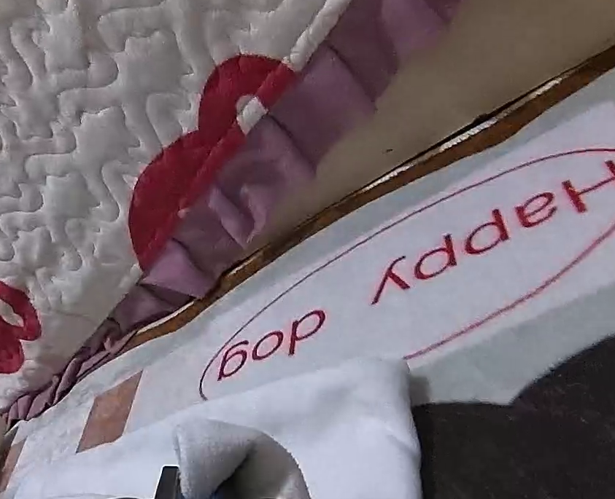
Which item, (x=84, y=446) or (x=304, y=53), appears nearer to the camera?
(x=304, y=53)

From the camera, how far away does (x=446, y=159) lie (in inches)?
12.04

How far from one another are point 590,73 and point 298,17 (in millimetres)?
161

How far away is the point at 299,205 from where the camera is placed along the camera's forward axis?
352mm

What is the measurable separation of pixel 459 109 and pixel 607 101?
0.088 m

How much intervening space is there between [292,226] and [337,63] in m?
0.117

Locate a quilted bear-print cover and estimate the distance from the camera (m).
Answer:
[25, 93], 0.312 m

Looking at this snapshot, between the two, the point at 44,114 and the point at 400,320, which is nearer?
the point at 400,320

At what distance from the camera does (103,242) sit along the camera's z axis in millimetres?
383

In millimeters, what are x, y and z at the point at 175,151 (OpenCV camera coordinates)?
(-80, -63, 333)

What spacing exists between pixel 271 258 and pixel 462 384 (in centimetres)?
19.0

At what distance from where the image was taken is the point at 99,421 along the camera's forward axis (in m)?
0.378

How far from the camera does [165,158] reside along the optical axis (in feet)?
1.102

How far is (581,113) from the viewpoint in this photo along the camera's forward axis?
0.251 m

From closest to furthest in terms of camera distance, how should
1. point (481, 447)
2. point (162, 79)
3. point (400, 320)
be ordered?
point (481, 447)
point (400, 320)
point (162, 79)

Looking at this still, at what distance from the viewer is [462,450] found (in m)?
0.175

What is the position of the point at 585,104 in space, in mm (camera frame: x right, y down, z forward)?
(147, -81, 253)

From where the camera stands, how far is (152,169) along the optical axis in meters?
0.341
